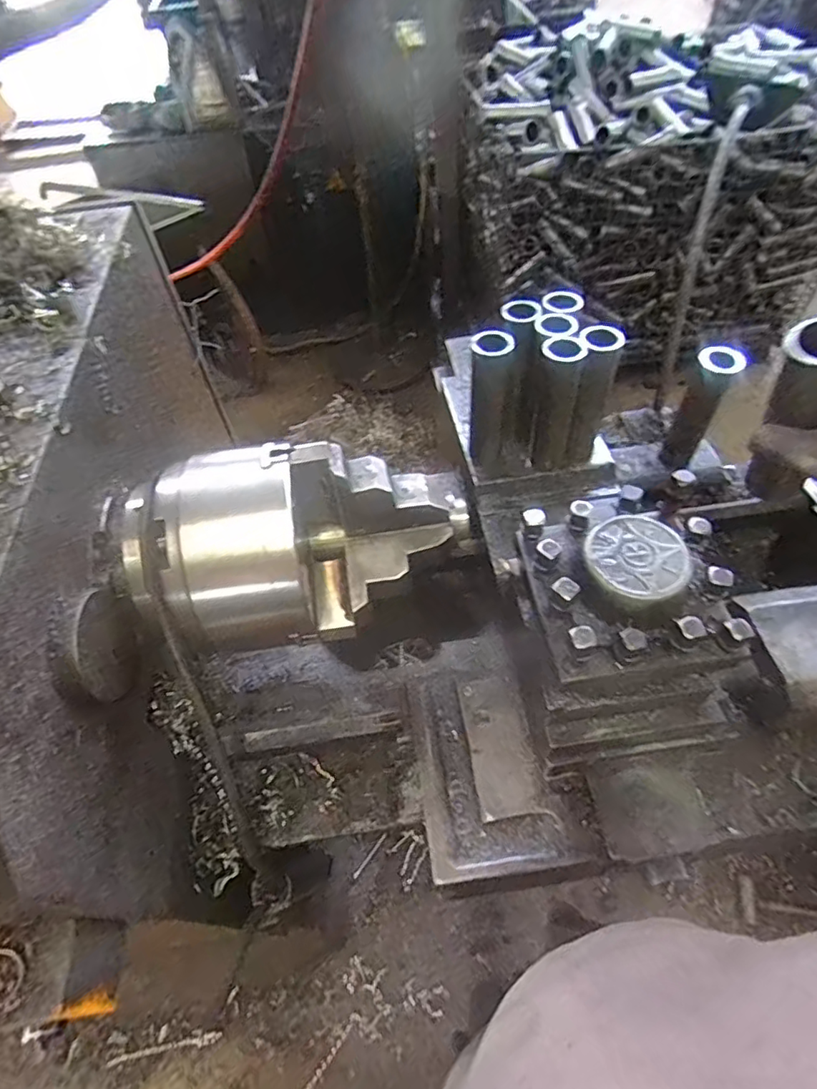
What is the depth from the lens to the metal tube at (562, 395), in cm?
67.8
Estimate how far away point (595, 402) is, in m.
0.664
